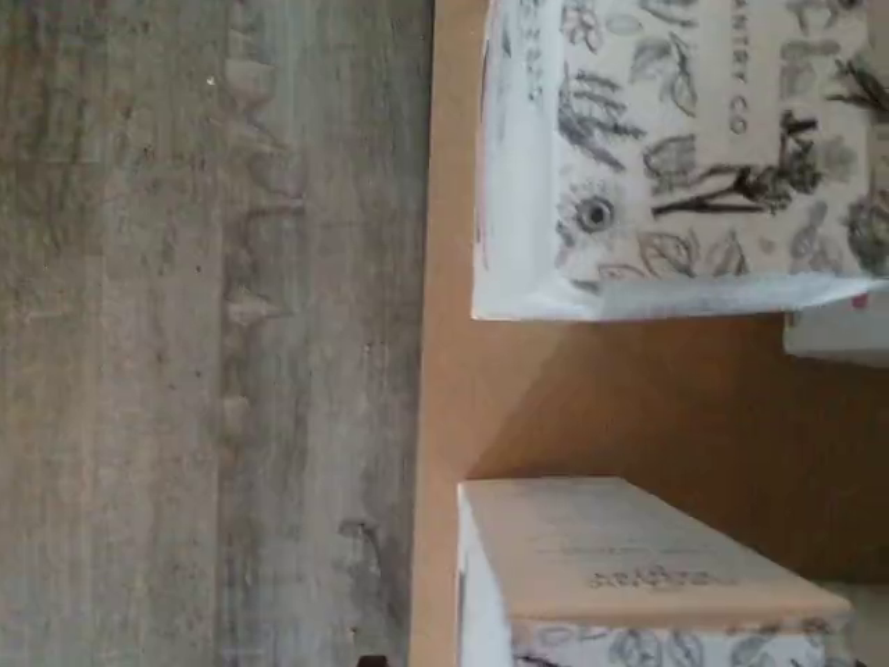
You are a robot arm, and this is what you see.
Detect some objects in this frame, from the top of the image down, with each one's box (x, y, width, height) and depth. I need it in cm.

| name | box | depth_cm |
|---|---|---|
| white floral box | [474, 0, 415, 320] | 15.0 |
| white floral box | [785, 288, 104, 79] | 28.1 |
| white floral box | [457, 478, 399, 189] | 18.0 |

